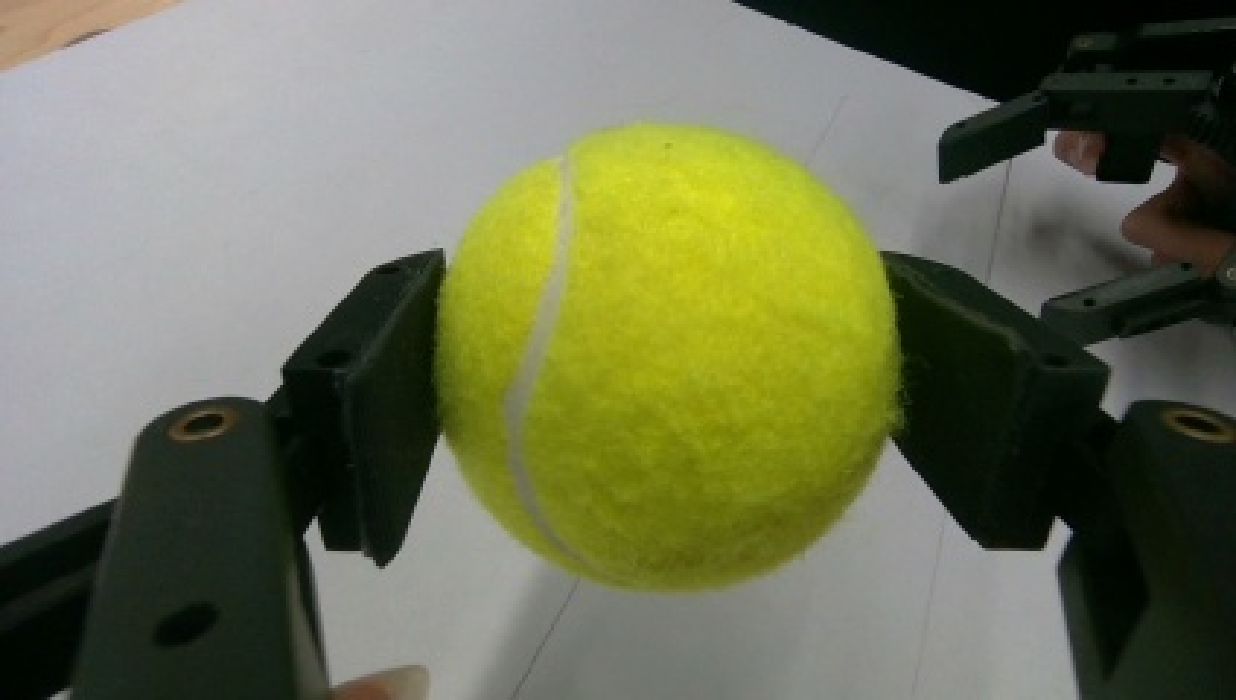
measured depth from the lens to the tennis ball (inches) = 2.8
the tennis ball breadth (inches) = 2.4
